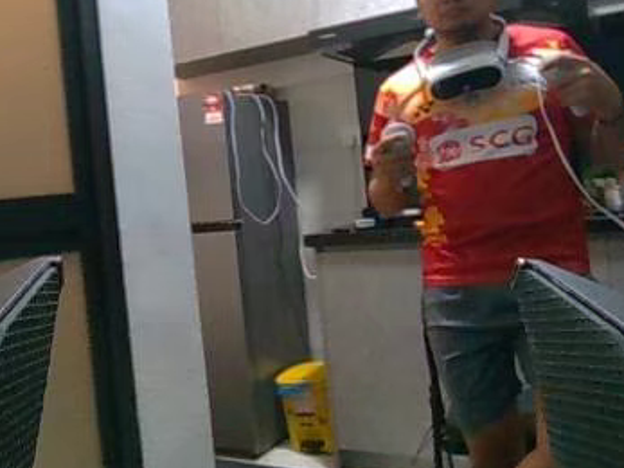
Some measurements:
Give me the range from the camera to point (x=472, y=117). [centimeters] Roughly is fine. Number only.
136
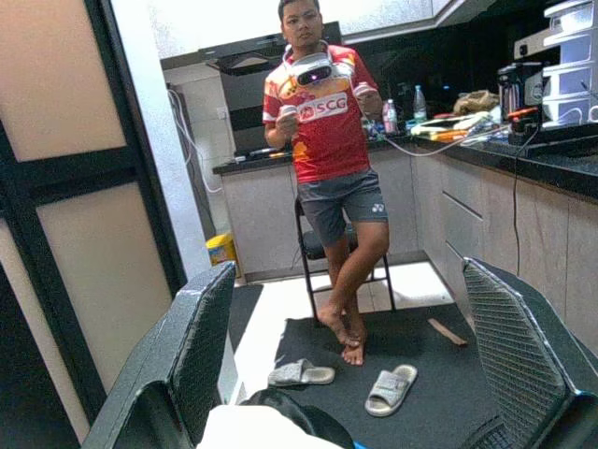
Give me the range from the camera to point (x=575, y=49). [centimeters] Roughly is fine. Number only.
113
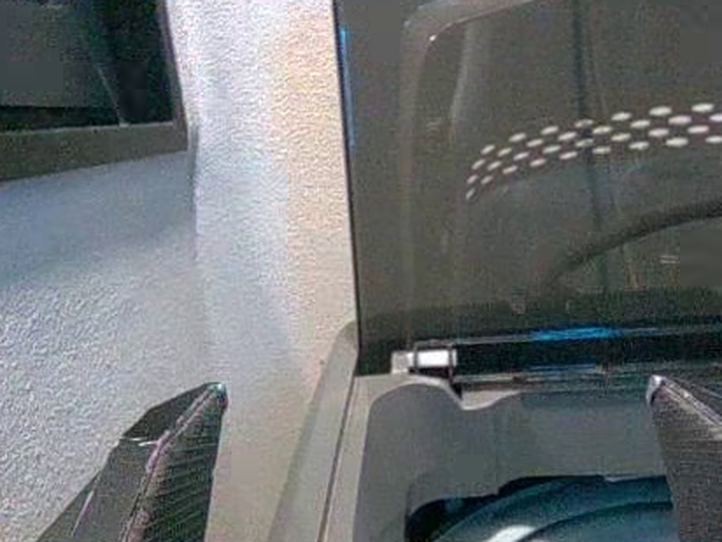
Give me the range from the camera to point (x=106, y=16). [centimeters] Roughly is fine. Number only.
55
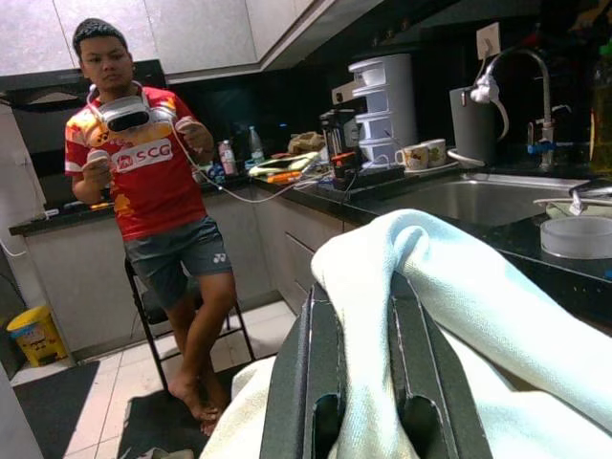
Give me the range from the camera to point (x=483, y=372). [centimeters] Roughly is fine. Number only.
9
